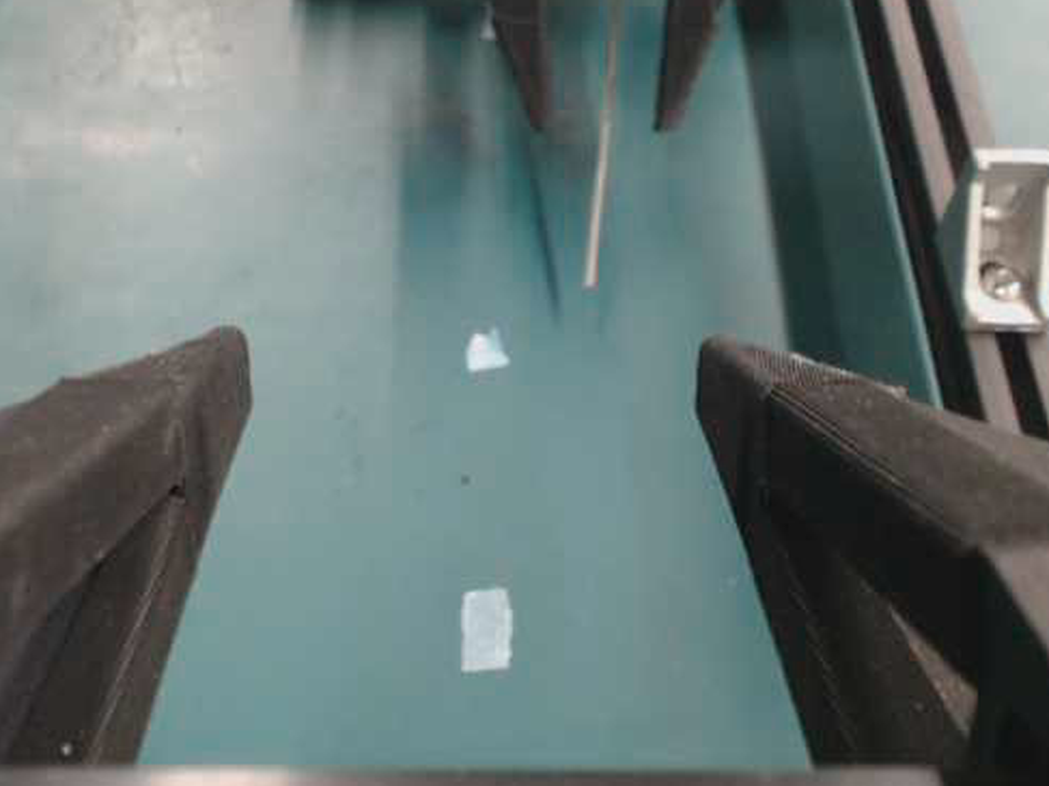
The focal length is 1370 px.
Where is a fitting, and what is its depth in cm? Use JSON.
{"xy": [1004, 237], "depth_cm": 30.0}
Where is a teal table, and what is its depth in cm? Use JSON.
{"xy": [162, 123], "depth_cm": 37.7}
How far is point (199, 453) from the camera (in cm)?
13.8
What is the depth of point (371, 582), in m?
0.29
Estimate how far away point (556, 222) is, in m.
0.36
